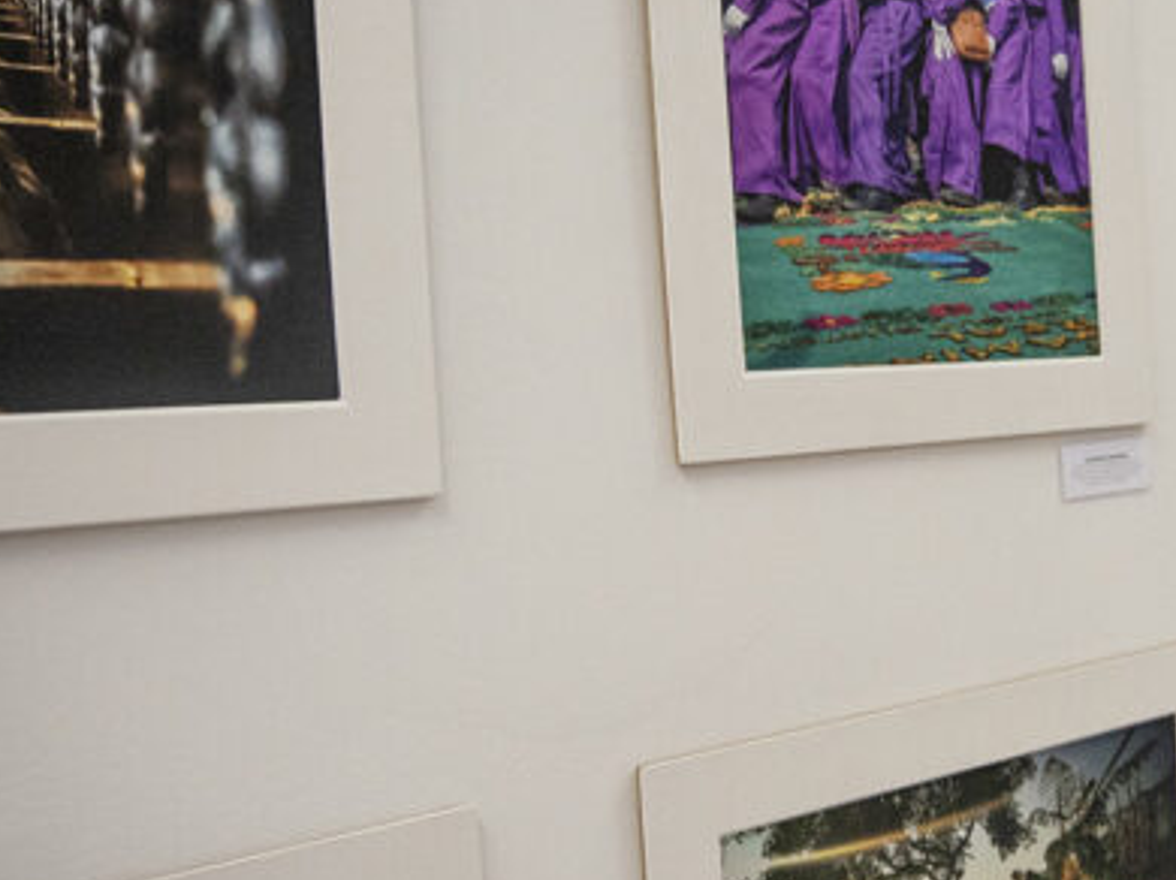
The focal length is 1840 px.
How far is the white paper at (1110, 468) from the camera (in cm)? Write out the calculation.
Endpoints: (1058, 474), (1150, 461)
True size ≈ 8.9 cm
Size in pixels = √((1150 - 1058)² + (474 - 461)²) = 93 px
Distance = focal length × true size / size in pixels = 1840 × 8.9 / 93 = 176.1 cm
